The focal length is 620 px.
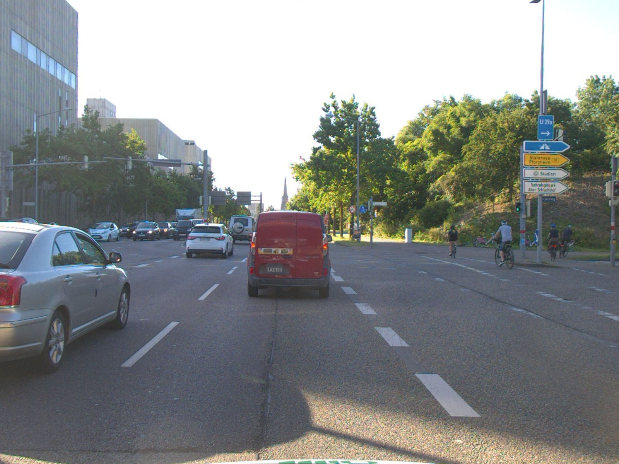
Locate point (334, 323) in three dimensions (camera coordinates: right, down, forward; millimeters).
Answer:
(385, 1359, 9709)

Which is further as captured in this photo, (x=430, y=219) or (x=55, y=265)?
(x=430, y=219)

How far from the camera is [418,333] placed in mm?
8958

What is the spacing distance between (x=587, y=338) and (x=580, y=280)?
9.76 m

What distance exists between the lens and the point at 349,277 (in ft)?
57.9

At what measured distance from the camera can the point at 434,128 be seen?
65.9m

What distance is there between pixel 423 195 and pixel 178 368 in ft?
215

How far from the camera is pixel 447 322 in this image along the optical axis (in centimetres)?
1009

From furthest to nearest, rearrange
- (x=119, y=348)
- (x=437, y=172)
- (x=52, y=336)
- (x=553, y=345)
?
(x=437, y=172) > (x=553, y=345) > (x=119, y=348) > (x=52, y=336)

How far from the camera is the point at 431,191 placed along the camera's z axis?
67896 mm

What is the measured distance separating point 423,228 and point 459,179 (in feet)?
23.4

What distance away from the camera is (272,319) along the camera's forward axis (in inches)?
392

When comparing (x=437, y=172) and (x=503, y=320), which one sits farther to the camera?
(x=437, y=172)

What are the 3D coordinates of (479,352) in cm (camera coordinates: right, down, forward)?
(211, 142, 780)

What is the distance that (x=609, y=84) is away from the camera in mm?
72030

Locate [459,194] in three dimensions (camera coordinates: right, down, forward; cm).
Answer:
(1501, -358, 6291)

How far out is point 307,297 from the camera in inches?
506

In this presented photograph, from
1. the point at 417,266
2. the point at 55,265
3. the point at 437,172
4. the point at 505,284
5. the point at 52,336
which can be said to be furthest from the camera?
the point at 437,172

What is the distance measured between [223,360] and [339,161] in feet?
156

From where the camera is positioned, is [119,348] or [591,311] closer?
[119,348]

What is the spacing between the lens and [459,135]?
2592 inches

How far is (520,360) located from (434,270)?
13043 millimetres

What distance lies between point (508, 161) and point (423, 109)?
26739 millimetres
